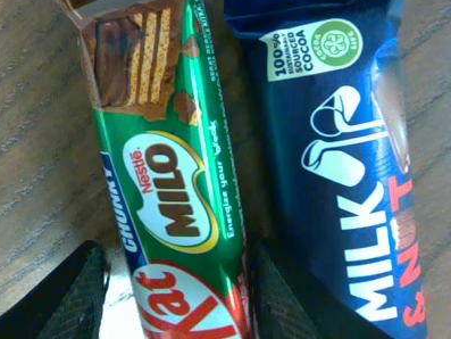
Q: How does the arm need to move the fingertips, in the gripper frame, to reach the blue packet, in metres?
A: The fingertips need to go 0.028 metres right, 0.063 metres up and 0.007 metres forward.
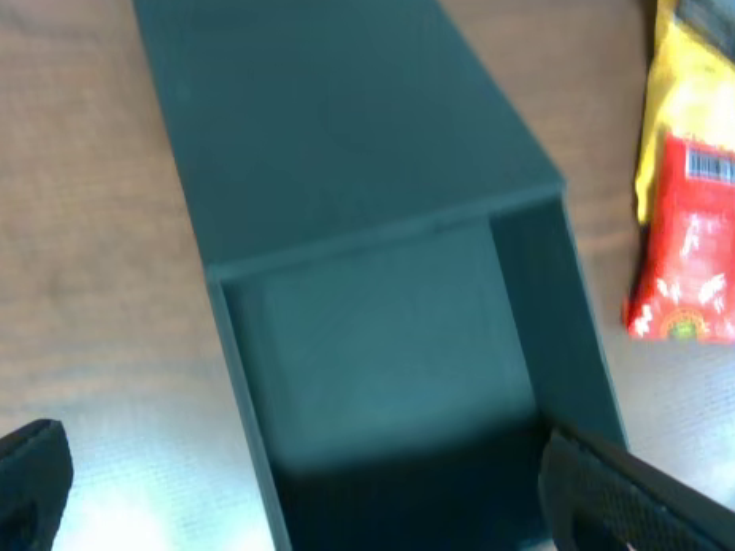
Q: How does the arm need to move the fingertips, in the gripper frame, to reach the yellow packet, in metres?
A: The fingertips need to go 0.287 metres right, 0.015 metres up and 0.304 metres forward.
